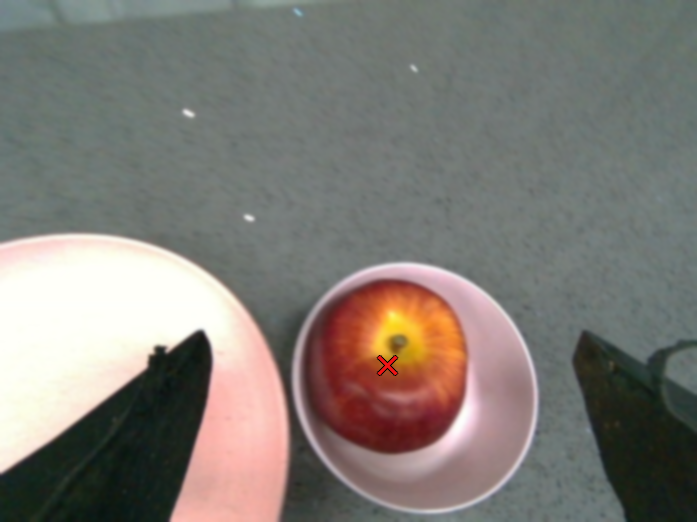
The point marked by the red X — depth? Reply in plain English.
The point marked by the red X sits 182 mm from the camera.
